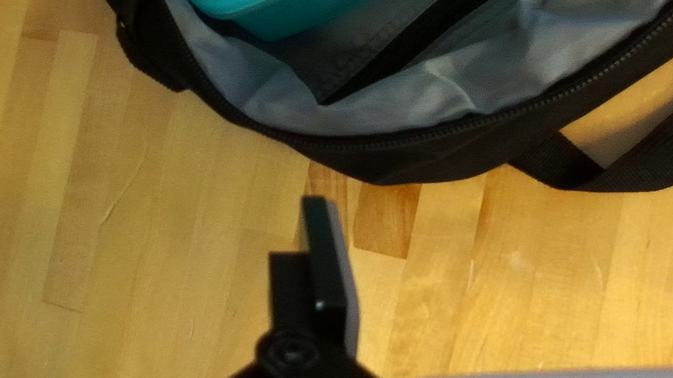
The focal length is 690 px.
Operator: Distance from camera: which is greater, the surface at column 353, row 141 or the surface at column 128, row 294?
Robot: From the camera's viewpoint, the farther of the surface at column 353, row 141 and the surface at column 128, row 294 is the surface at column 128, row 294.
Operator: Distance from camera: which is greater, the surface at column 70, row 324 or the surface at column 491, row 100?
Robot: From the camera's viewpoint, the farther of the surface at column 70, row 324 and the surface at column 491, row 100 is the surface at column 70, row 324.
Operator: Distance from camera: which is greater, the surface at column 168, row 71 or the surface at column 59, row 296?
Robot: From the camera's viewpoint, the farther of the surface at column 168, row 71 and the surface at column 59, row 296 is the surface at column 59, row 296.
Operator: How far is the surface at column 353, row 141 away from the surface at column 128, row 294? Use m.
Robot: The 3D distance between the surface at column 353, row 141 and the surface at column 128, row 294 comes to 0.186 metres.
